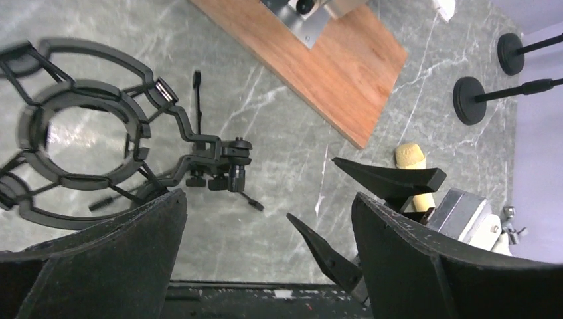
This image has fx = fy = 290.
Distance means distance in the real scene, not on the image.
Judging from the image, how far is point 394,104 from point 159,154? Round it. Spell it out. Answer: Forty-two centimetres
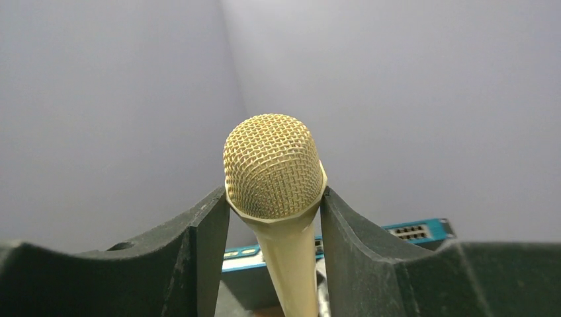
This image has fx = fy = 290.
Judging from the image, how far is point 241,57 from point 215,239? Round it. Spell it out. Answer: Eighty-five centimetres
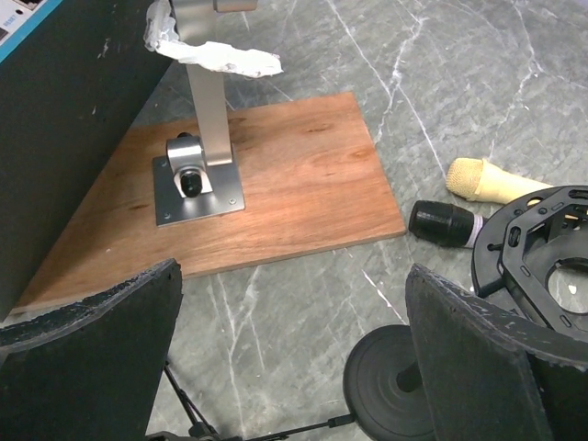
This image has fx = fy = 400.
Judging from the image, how far is point 86,272 from point 184,71? Round it. Spell it out. Answer: Thirty-three centimetres
